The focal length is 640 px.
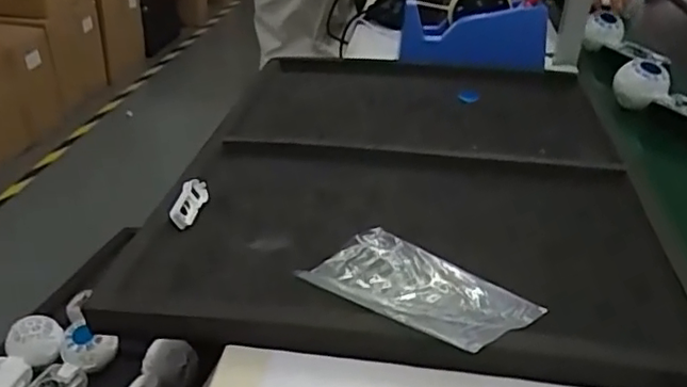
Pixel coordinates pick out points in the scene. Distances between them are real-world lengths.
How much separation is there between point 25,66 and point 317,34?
4.749ft

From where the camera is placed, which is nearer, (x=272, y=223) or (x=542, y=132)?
(x=272, y=223)

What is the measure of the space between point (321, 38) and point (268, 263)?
109.4cm

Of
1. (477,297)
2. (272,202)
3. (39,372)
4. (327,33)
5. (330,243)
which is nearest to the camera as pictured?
(477,297)

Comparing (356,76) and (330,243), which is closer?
(330,243)

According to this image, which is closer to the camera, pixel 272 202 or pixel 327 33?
pixel 272 202

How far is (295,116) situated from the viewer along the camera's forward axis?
79.8 cm

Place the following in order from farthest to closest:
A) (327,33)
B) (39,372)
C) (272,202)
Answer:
(327,33) > (39,372) > (272,202)

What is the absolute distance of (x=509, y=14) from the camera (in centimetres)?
90.7

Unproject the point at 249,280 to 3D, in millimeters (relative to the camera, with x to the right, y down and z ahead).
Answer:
(-68, 63, 462)

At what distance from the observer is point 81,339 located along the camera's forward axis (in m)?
0.728

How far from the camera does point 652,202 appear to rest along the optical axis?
0.792 m

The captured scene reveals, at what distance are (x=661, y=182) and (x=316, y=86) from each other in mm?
446

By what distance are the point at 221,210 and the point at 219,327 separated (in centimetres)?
16.7

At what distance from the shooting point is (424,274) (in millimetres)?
491

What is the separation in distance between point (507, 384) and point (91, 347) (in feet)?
1.663

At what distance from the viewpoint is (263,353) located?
0.424m

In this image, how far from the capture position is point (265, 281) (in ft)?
1.519

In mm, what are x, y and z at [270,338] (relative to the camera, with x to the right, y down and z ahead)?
(-49, 96, 423)

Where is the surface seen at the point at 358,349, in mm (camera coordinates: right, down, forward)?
(10, 101, 416)

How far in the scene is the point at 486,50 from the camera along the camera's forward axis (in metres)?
0.923

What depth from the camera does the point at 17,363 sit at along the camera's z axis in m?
0.719

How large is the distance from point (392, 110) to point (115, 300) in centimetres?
47.2
